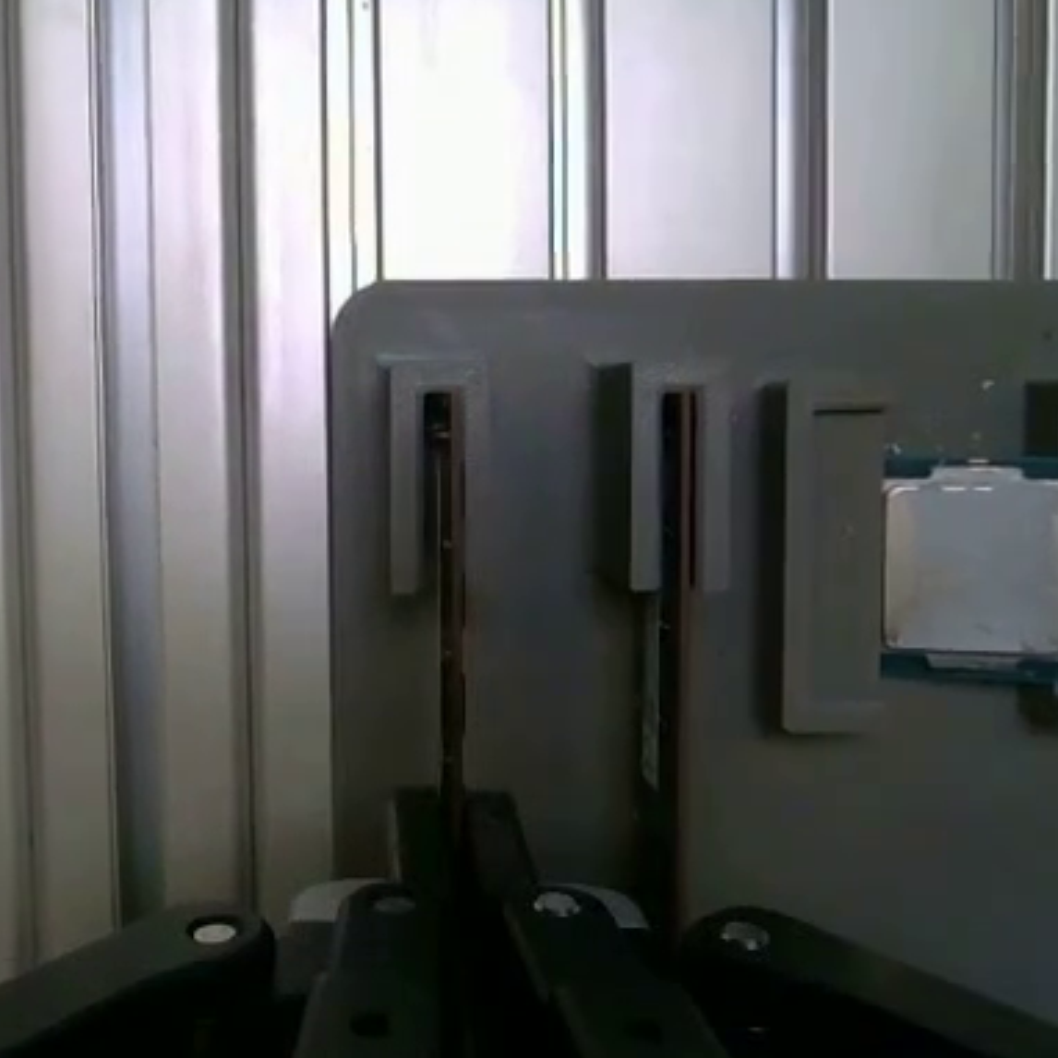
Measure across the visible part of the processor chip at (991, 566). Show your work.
True size ~ 3.6 cm
Edges: (989, 680), (994, 464)
Apparent size = sqrt((994 - 989)**2 + (680 - 464)**2) = 216 px
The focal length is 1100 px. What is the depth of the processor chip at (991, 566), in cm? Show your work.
Depth = focal length * true size / apparent size = 1100 * 3.6 / 216 = 18.3 cm
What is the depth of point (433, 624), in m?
0.185
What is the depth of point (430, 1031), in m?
0.088
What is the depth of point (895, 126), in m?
0.190
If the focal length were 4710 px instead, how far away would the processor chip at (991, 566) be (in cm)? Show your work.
Depth = focal length * true size / apparent size = 4710 * 3.6 / 216 = 78.5 cm
